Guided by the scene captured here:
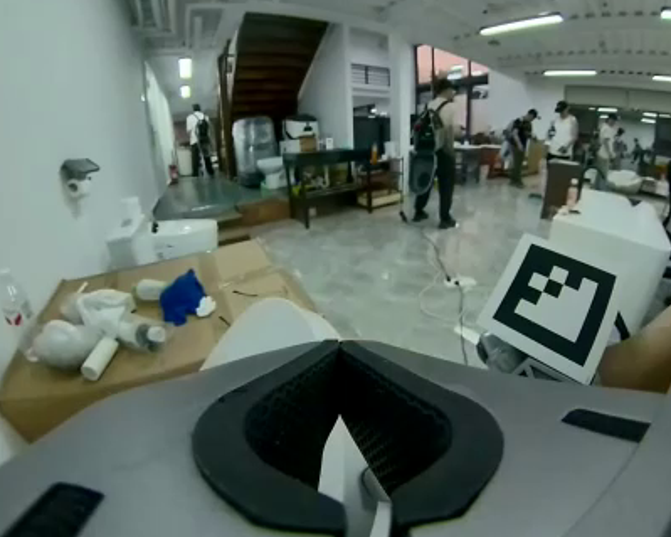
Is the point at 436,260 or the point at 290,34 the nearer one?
the point at 436,260

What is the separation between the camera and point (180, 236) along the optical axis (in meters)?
1.596

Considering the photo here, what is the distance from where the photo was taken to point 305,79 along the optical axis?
3587 millimetres

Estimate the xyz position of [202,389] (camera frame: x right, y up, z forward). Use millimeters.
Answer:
(-40, -39, 73)

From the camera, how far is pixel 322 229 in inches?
111.53

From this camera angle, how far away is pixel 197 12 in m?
1.748

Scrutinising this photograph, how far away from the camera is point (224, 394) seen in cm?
7.1

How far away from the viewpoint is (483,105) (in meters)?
4.098

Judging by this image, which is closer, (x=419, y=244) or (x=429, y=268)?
(x=429, y=268)

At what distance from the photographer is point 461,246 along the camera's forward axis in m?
2.235

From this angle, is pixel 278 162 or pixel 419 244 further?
pixel 278 162

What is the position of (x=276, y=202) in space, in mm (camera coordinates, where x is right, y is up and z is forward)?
(-746, 814, 3081)

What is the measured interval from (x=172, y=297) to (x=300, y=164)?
2312mm

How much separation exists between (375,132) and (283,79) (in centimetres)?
183.4

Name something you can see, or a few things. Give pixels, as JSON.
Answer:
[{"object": "lid", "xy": [266, 332]}]

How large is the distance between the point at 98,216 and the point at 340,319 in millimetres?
1519

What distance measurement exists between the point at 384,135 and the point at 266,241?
2.583 m

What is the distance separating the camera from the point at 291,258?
227.0 cm
